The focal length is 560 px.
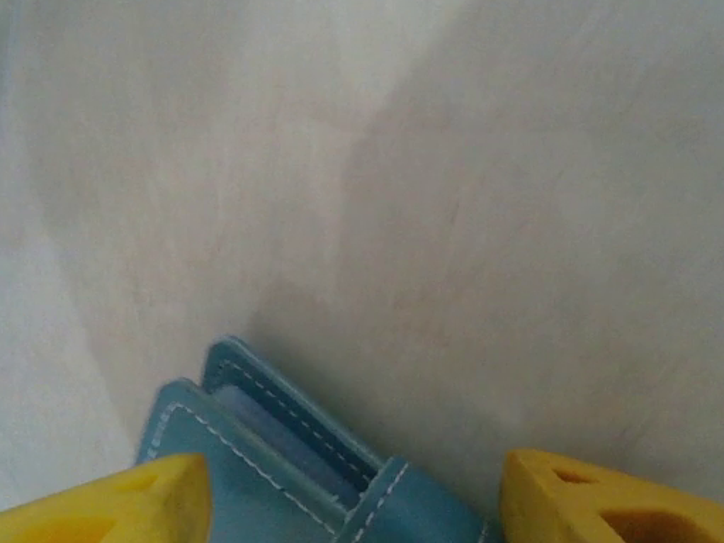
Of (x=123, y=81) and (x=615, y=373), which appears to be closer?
(x=615, y=373)

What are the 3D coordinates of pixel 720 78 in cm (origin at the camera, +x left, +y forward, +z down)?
(-4.5, 7.0, -2.4)

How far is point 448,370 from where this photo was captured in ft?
0.320

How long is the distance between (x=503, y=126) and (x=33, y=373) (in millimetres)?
153

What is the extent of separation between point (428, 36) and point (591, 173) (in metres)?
0.032

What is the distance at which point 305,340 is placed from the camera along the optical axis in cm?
11.1

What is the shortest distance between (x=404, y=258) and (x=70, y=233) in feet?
0.304

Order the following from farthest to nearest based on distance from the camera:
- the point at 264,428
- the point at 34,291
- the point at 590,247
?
the point at 34,291
the point at 264,428
the point at 590,247

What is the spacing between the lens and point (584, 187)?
8.1cm

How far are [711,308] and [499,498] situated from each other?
4.7 centimetres

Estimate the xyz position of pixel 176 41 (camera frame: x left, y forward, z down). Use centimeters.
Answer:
(3.7, 10.9, -4.6)

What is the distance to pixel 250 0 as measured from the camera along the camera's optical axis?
9.9 centimetres

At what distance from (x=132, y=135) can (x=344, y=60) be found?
55 mm

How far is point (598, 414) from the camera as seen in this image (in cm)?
8.7

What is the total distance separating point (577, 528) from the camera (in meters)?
0.065

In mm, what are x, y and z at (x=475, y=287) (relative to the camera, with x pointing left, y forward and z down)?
(-18, 92, 3)

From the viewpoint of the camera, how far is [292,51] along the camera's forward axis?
0.098 meters

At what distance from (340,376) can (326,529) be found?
2.8 centimetres

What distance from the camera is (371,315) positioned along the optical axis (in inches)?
4.03

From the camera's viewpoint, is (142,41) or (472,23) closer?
(472,23)

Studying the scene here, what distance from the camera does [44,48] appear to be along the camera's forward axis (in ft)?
0.421

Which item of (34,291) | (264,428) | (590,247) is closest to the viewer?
(590,247)
